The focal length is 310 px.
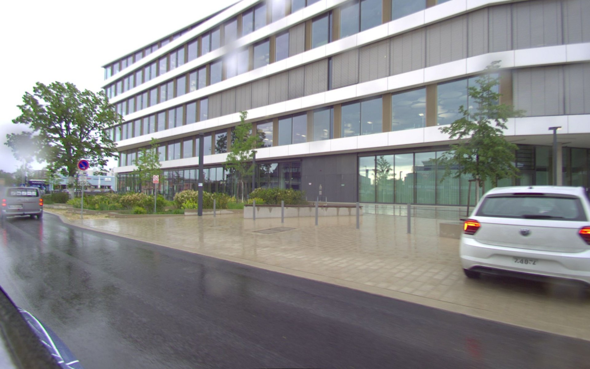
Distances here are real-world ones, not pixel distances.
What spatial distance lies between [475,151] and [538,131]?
23.3 ft

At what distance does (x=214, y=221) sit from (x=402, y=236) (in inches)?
388

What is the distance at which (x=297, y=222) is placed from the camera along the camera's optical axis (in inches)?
594

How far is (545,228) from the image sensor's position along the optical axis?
382cm

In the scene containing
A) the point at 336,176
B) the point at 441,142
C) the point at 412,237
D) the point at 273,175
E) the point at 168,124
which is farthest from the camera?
the point at 273,175

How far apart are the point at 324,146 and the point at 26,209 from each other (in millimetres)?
21301

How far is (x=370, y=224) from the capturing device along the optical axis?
40.4ft

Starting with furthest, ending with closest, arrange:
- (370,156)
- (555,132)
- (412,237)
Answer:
(370,156) > (555,132) > (412,237)

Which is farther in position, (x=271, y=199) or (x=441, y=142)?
(x=441, y=142)

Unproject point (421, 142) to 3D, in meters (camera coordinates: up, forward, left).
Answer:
(2.86, 22.23, -9.48)

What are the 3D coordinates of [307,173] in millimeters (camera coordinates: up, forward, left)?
(983, 30939, -1729)

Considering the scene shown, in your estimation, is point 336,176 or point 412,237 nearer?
point 412,237

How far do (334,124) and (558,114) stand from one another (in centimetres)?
1539

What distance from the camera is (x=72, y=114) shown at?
34.7 m

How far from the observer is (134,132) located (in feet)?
175

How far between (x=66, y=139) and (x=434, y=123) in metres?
42.2

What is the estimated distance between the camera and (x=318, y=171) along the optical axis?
30.3m

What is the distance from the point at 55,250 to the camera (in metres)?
7.98

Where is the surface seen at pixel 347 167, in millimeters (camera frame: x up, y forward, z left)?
(1471, 28151, -5267)

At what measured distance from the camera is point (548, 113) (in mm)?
18788

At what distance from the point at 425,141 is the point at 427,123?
4.67 ft

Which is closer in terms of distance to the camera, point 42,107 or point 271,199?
point 271,199

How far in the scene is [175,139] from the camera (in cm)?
4516
